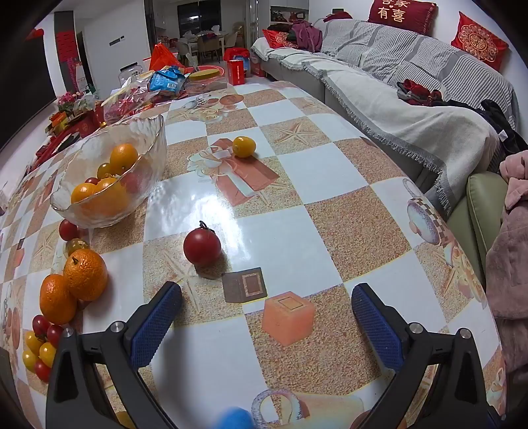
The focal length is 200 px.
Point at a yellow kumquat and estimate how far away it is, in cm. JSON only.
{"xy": [244, 147], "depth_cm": 17.8}
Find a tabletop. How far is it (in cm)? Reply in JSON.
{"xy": [329, 172], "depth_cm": 16.8}
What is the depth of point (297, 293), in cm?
11.2
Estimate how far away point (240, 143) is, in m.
0.177
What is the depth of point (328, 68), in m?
0.968
